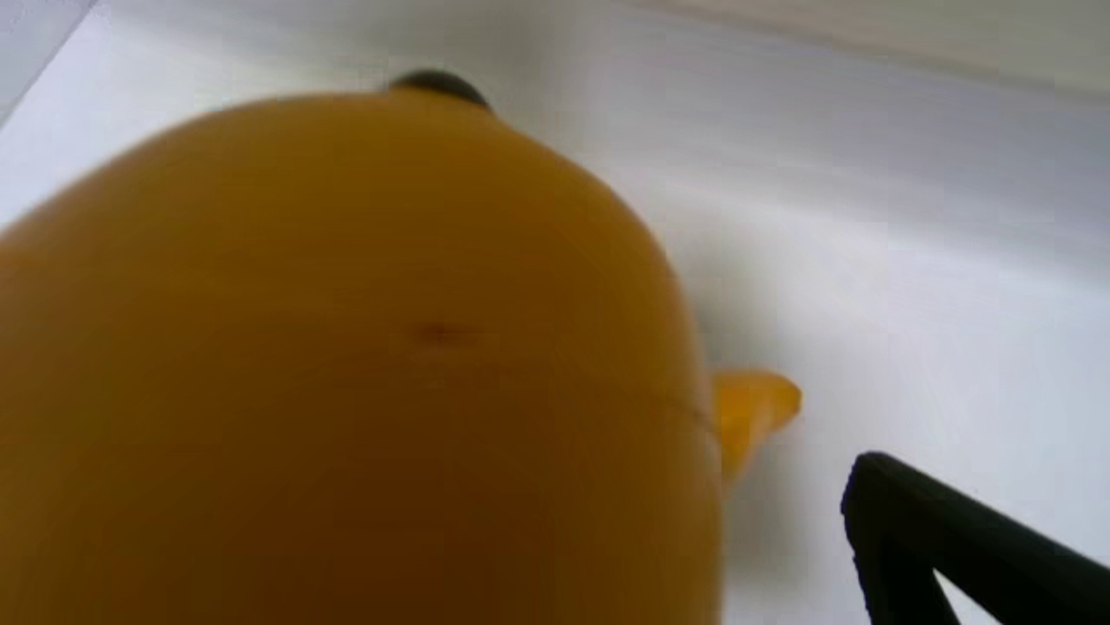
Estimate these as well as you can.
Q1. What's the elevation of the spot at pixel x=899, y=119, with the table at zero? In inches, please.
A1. Around 0.0 inches.

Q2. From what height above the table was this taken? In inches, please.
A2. Around 6.0 inches.

